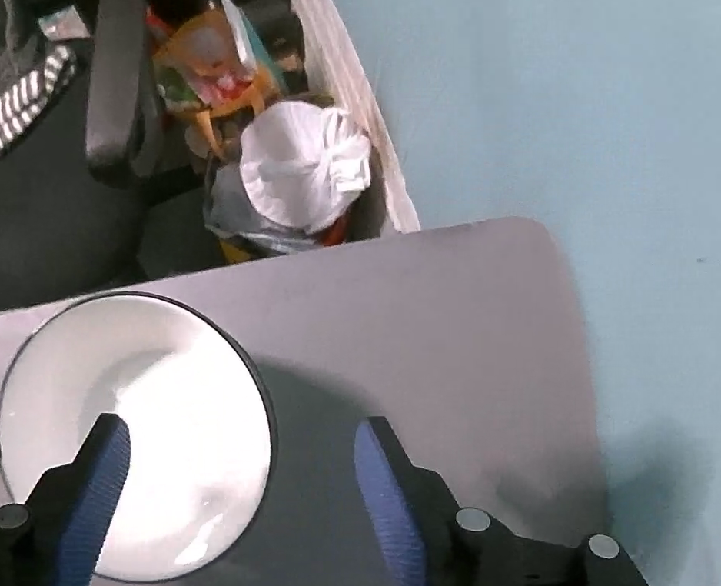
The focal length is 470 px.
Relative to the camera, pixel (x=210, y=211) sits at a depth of 73.9 centimetres.
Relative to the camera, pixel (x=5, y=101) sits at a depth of 48.8 centimetres.
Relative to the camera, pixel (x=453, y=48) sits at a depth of 36.3 centimetres.
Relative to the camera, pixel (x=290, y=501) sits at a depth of 24.9 centimetres.
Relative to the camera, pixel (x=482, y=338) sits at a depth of 28.0 centimetres.
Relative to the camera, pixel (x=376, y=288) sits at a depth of 27.9 centimetres.
